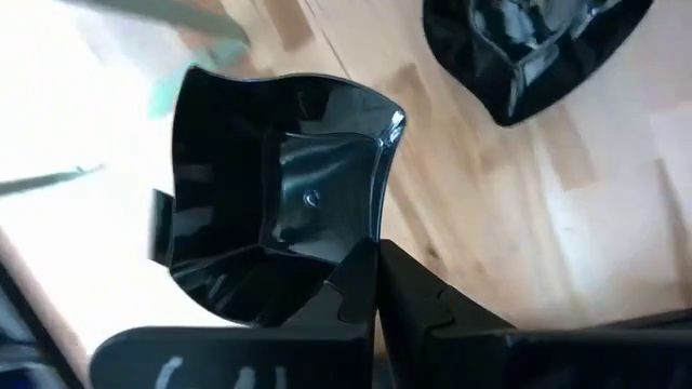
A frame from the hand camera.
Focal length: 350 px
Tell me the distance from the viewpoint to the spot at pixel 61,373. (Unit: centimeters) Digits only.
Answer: 37.0
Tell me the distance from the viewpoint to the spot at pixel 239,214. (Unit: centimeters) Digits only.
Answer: 12.5
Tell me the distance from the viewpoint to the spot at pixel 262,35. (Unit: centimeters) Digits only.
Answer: 21.8
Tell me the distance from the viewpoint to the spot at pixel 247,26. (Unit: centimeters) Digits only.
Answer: 21.9
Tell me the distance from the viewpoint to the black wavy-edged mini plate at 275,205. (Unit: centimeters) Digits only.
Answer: 12.6
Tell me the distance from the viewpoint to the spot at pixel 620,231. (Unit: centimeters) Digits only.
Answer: 18.8
